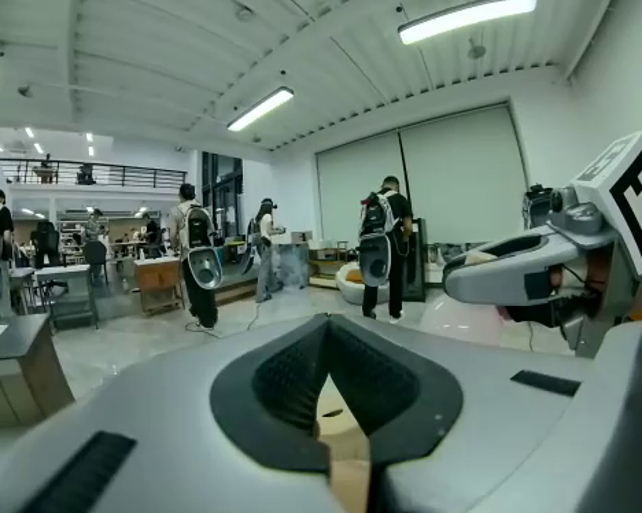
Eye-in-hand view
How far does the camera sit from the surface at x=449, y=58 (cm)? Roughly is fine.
roughly 158 cm
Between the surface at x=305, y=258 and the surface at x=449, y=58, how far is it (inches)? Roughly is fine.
roughly 153 in
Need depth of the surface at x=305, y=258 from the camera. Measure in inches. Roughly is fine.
roughly 154 in
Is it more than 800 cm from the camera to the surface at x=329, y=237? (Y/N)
N
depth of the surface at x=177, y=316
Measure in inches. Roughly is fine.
roughly 107 in
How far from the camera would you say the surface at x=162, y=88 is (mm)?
roughly 1709 mm
